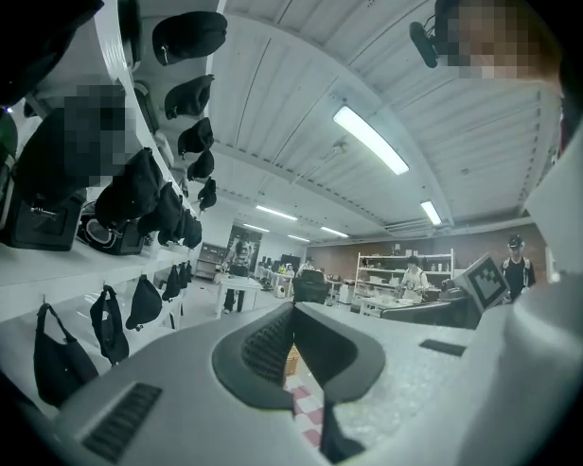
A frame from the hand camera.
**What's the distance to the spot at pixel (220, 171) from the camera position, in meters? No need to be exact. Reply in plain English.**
The spot at pixel (220, 171) sits 2.9 meters from the camera.

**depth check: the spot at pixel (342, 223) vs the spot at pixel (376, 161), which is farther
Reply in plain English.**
Comparing how far the spot at pixel (342, 223) and the spot at pixel (376, 161) are from the camera, the farther is the spot at pixel (342, 223).

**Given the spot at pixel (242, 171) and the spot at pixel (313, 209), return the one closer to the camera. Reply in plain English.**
The spot at pixel (242, 171) and the spot at pixel (313, 209) differ in depth, and the closer of them is the spot at pixel (242, 171).

